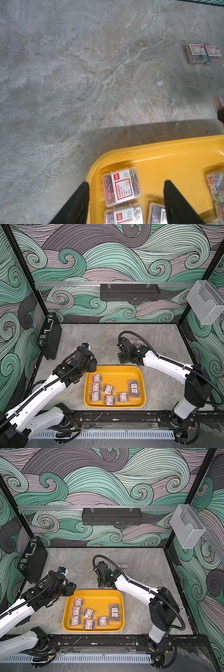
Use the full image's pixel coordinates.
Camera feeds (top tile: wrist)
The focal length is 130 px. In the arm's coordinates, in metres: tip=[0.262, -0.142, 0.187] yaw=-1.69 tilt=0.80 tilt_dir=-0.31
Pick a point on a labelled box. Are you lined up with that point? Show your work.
Labelled box: at (121, 187)
Spot straight below the gripper: (110, 167)
Gap right in the image ≈ 0.020 m
Gap up in the image ≈ -0.029 m
Image right, in the arm's axes = (cos(yaw), sin(yaw)) = (cos(-1.69), sin(-1.69)) = (-0.119, -0.993)
Image up, in the arm's axes = (-sin(yaw), cos(yaw)) = (0.993, -0.119)
Move = gap right × image right + gap up × image up = 0.020 × (-0.119, -0.993) + (-0.029) × (0.993, -0.119) = (-0.031, -0.016) m
Target = tip + move = (0.262, -0.142) + (-0.031, -0.016) = (0.231, -0.158) m
Length of the move = √((-0.031)² + (-0.016)²) = 0.035 m
Lined up (within 0.02 m)? 0.035 ≥ 0.02, so no
